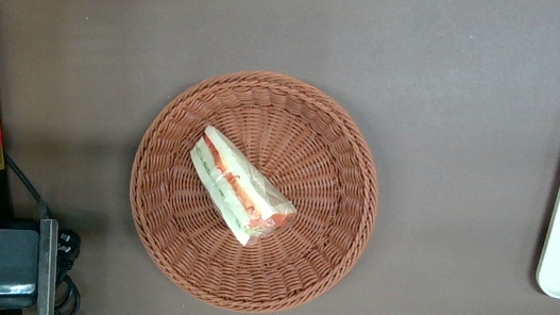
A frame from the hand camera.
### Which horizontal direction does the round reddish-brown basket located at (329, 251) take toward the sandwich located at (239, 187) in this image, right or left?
left

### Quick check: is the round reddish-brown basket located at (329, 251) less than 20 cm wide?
no

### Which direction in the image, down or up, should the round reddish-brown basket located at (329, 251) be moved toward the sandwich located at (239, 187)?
up

